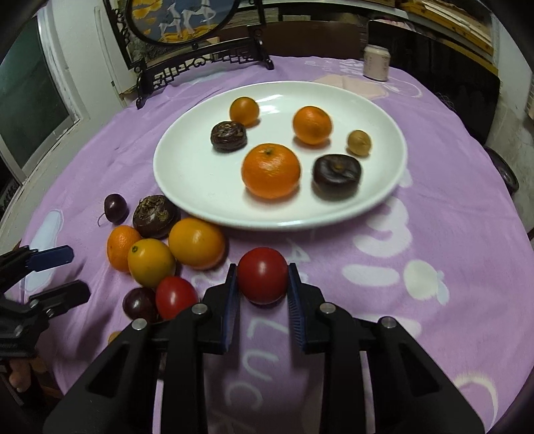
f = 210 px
The real-world width of the red tomato is close to 2.8 cm.
Relative to the camera, the red tomato sits at a depth of 10.4 cm.
From the lens, the white plate is about 17.1 cm away.
The small pale can appears at a camera distance of 31.9 cm.
